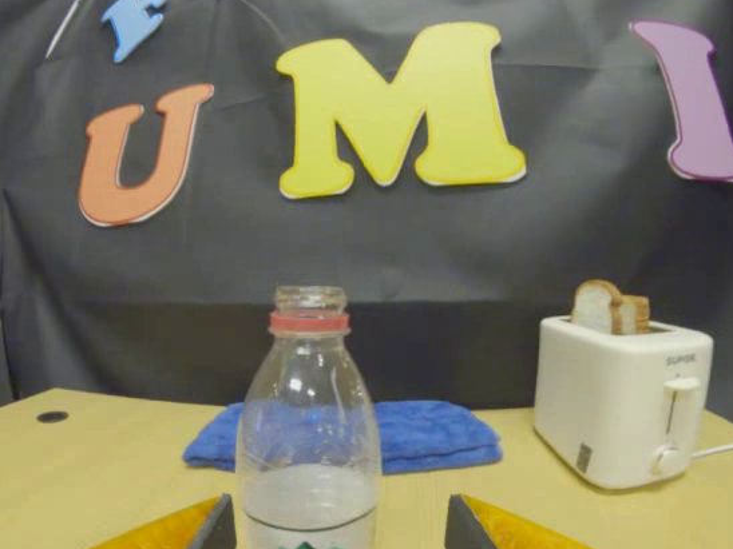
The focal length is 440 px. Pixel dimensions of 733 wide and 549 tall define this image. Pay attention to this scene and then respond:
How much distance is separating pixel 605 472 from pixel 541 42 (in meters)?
0.662

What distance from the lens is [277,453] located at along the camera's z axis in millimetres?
145

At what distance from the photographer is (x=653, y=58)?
44.4cm

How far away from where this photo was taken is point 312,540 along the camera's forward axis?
0.137m

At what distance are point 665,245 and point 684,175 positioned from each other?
0.116 metres

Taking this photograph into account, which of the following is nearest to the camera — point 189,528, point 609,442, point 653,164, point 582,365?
point 189,528

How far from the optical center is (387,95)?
0.611 m

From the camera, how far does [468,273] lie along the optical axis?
57.1 cm

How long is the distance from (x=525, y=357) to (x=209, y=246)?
535 mm

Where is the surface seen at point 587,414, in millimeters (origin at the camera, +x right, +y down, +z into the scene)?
(220, 150, 361)

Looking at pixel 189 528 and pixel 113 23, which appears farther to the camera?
pixel 113 23

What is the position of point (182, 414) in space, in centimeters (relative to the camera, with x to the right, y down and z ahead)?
(-29.0, 24.7, 59.9)

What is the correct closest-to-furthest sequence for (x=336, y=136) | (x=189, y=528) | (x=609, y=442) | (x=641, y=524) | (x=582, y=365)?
(x=189, y=528) < (x=641, y=524) < (x=609, y=442) < (x=582, y=365) < (x=336, y=136)

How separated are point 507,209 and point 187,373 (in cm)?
61.1

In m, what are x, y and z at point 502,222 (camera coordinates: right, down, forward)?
(0.183, -0.082, 0.557)

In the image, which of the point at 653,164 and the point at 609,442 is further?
the point at 653,164

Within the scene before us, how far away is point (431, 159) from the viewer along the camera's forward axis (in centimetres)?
58.9

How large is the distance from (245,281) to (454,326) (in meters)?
0.330

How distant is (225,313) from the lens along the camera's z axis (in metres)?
0.671

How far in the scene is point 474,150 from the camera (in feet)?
1.870

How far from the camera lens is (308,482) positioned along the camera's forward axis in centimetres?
14.2

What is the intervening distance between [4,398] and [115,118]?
0.841 metres

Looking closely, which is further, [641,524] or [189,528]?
[641,524]
